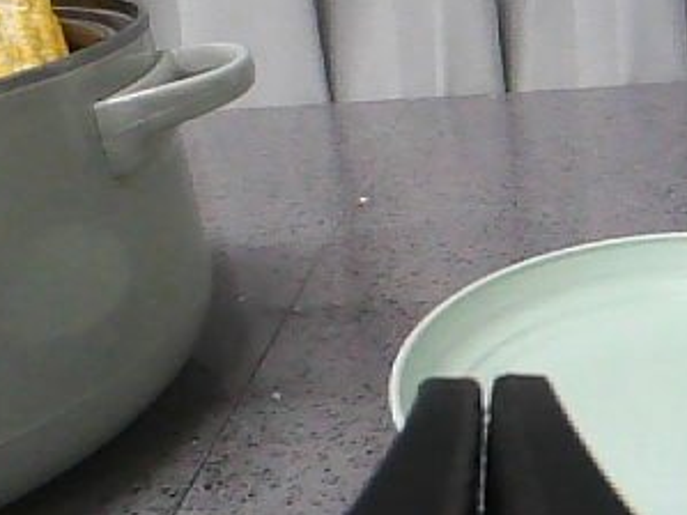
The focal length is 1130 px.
[request] How far off is the surface at column 653, row 366 from whoever took this picture?
A) 19.8 cm
B) 75.6 cm
C) 38.7 cm
D) 147.7 cm
[reply] C
[request] How much larger is the depth of the surface at column 242, row 396 than that of the surface at column 60, row 224?
A) 8.2 cm
B) 5.1 cm
C) 3.2 cm
D) 13.1 cm
[reply] A
[request] Check whether the distance from the camera to the surface at column 483, row 240 exceeds 28 cm.
A) Yes
B) No
[reply] A
[request] am i right that the surface at column 334, row 325 is further from camera than the surface at column 265, row 477
A) No
B) Yes
[reply] B
[request] What's the distance to the surface at column 437, row 90 from the camera position?
A) 310.1 cm
B) 156.8 cm
C) 40.1 cm
D) 79.2 cm
[reply] D
[request] Can you measure the surface at column 242, row 396 to the surface at column 334, row 325?
A) 14.5 cm
B) 22.8 cm
C) 9.3 cm
D) 5.9 cm
[reply] D
[request] Judging from the image, how far is the surface at column 60, row 224 from the surface at column 437, row 90?
A) 15.8 cm
B) 48.1 cm
C) 27.6 cm
D) 83.9 cm
[reply] B
